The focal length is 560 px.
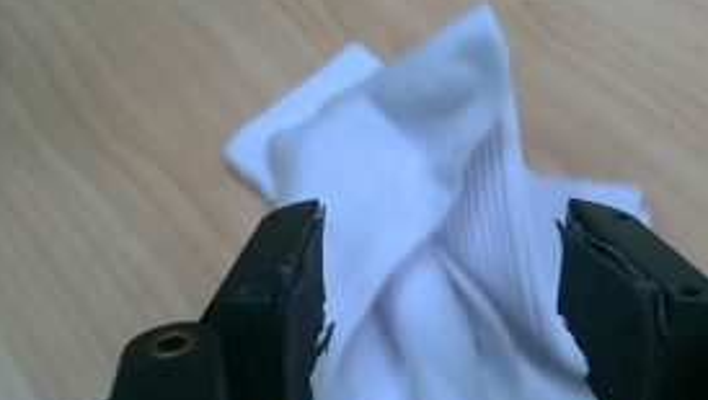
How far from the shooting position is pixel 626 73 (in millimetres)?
210

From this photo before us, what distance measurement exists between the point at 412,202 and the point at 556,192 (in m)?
0.050

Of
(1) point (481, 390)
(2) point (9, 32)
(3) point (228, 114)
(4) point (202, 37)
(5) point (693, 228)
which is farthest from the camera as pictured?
(2) point (9, 32)

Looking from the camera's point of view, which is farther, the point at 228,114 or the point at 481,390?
the point at 228,114

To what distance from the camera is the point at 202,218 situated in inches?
8.23

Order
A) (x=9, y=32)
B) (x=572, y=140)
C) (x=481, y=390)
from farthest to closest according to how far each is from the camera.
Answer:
(x=9, y=32)
(x=572, y=140)
(x=481, y=390)

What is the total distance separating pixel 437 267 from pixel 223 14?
162mm

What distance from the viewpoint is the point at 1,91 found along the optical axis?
26.1cm

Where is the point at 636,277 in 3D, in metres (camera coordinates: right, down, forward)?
(0.038, 0.011, 0.073)

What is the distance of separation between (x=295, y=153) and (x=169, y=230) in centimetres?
5.4

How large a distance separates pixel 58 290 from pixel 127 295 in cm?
2.7

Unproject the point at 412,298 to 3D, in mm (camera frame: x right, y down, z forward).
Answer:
(18, 30, 171)

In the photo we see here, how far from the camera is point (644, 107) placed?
0.201 metres

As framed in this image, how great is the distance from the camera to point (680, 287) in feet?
0.227

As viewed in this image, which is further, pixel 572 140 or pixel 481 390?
pixel 572 140

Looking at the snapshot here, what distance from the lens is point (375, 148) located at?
0.656 feet

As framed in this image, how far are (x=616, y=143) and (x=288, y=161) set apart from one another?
11.8 centimetres

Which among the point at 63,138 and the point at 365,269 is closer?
the point at 365,269

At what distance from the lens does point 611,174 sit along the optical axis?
190mm

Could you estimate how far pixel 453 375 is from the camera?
15.7cm

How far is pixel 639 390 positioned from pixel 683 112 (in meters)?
0.160

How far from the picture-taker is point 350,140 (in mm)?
204

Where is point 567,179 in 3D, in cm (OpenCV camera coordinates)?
(7.5, -0.7, 19.2)
